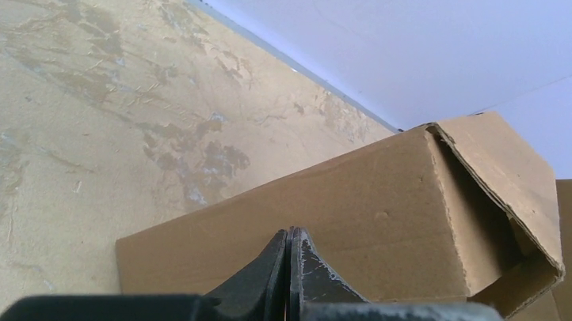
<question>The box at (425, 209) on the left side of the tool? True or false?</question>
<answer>False.</answer>
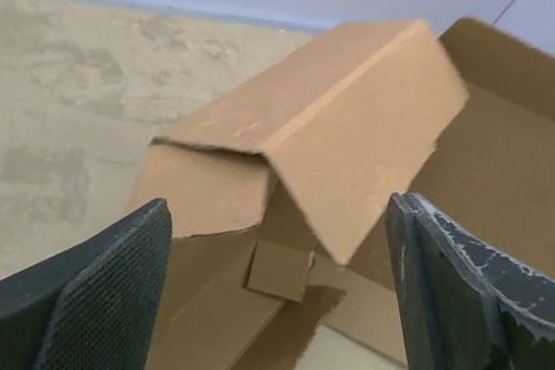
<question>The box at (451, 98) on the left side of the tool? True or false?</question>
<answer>False.</answer>
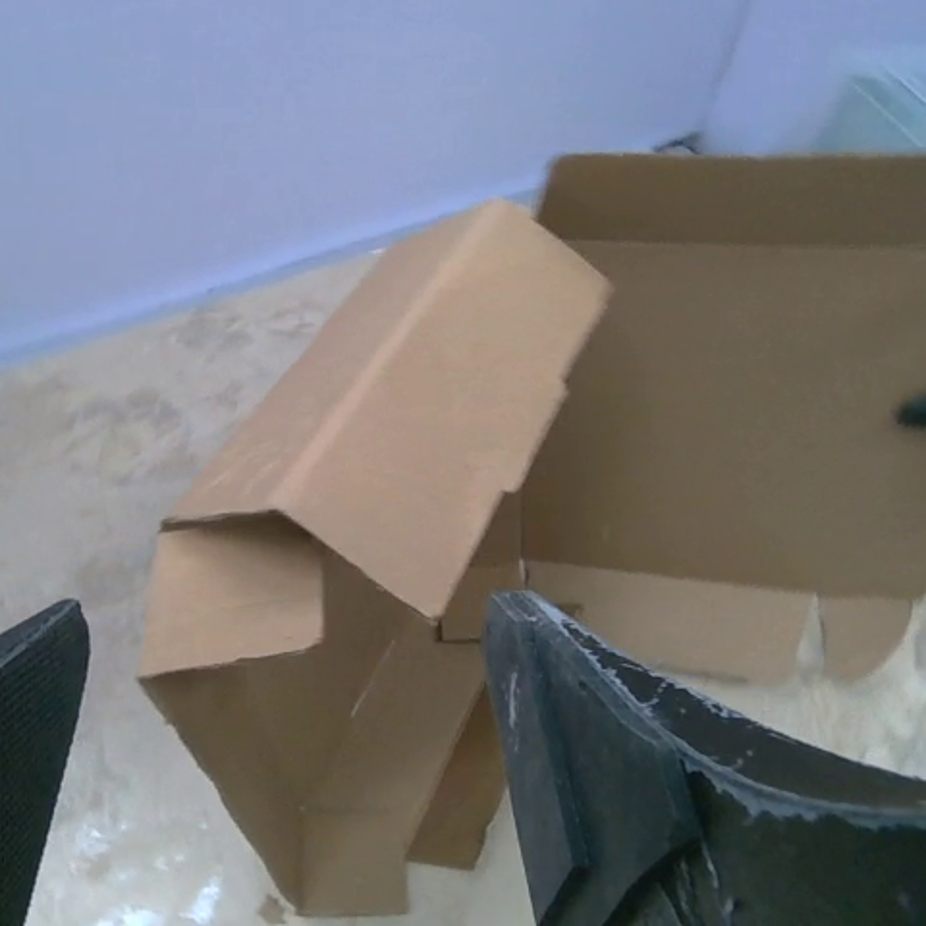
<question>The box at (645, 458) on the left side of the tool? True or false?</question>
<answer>False.</answer>
